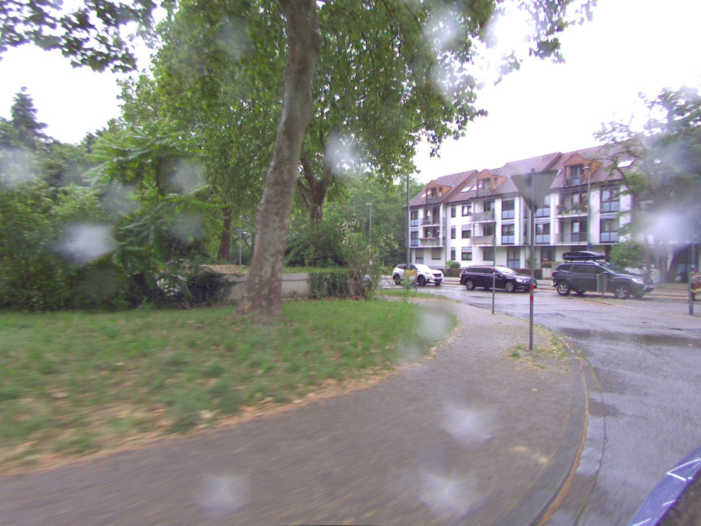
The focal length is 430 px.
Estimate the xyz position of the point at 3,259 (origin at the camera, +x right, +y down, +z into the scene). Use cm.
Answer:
(-831, -9, 1007)

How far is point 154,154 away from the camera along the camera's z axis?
12.0 meters

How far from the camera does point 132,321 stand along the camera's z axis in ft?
24.1

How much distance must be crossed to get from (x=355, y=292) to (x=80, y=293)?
29.1 ft

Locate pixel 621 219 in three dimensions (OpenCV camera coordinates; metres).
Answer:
(24.46, -3.78, 40.44)

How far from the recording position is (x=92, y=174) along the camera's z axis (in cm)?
1120

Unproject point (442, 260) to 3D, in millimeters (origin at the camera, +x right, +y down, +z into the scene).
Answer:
(12228, -387, 58652)

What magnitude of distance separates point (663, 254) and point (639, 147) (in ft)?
25.4

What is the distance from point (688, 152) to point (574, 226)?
16.5 metres

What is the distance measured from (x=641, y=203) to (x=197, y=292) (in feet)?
111

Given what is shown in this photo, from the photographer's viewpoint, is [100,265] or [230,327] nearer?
[230,327]

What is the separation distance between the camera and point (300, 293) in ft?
48.6

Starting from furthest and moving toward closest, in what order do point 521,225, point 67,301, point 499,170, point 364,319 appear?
point 499,170 > point 521,225 > point 67,301 > point 364,319

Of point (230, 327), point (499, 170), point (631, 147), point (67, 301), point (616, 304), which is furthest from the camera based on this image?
point (499, 170)

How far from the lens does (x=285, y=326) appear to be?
24.4 ft

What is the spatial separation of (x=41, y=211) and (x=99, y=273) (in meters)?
1.91

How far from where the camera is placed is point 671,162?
28699mm

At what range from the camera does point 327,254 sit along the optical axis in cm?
1765

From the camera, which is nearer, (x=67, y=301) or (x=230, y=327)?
(x=230, y=327)

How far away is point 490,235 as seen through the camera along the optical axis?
50445mm

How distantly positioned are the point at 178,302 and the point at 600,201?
41310 millimetres

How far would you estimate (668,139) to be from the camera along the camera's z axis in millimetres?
28241
